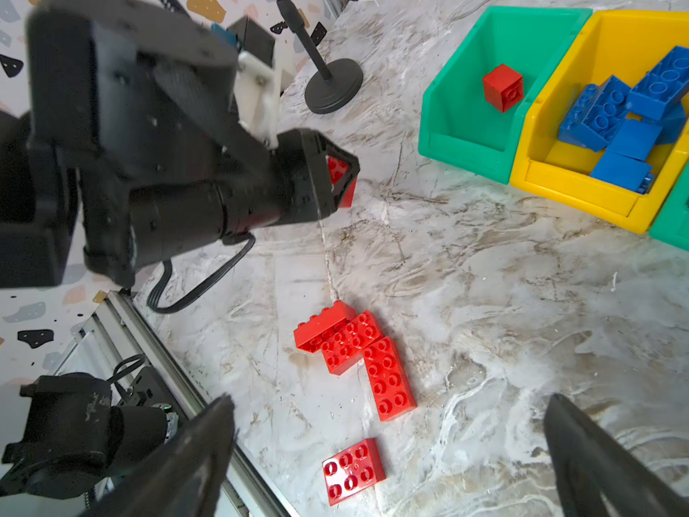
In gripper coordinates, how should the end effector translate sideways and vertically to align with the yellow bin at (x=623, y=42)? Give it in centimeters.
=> Right by 23.1 cm, up by 10.7 cm.
